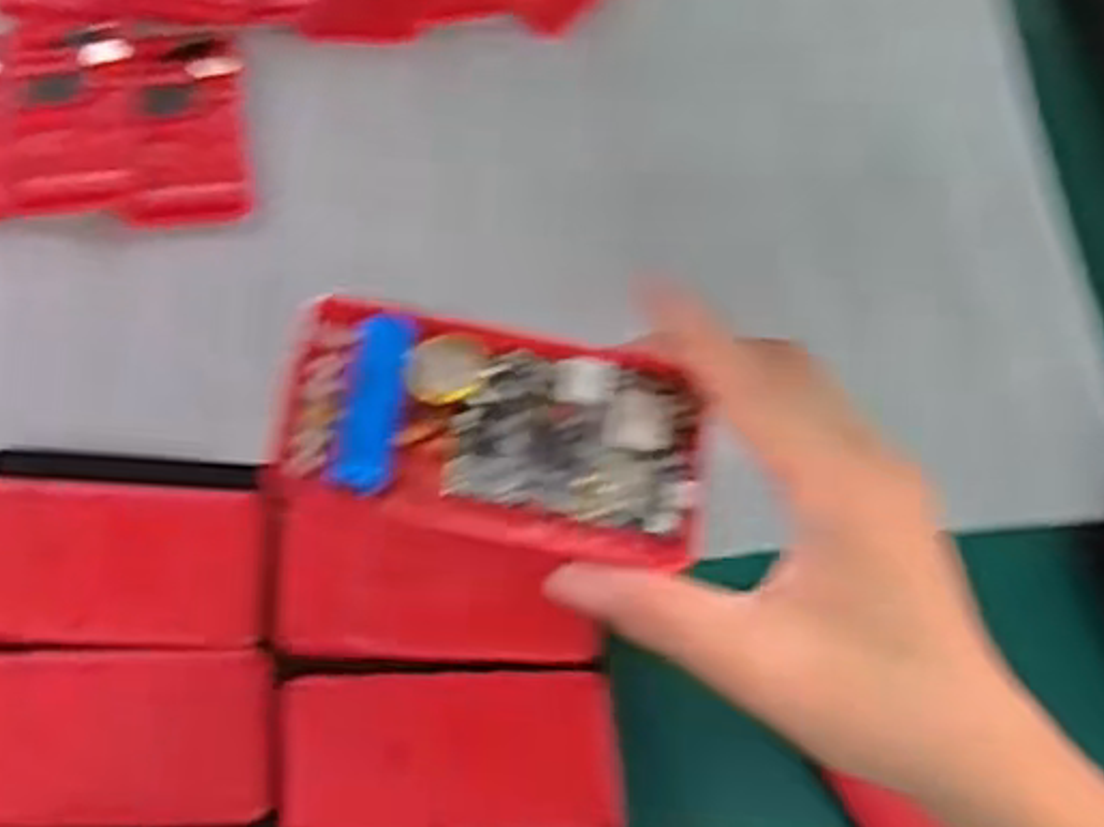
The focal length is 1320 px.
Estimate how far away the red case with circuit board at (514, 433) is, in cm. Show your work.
Opposite edges: (282, 400), (705, 477)
Real size ~ 12.5 cm
Size in pixels = sqrt((705 - 282)**2 + (477 - 400)**2) = 430 px
Depth = focal length * real size / size in pixels = 1320 * 12.5 / 430 = 38.4 cm
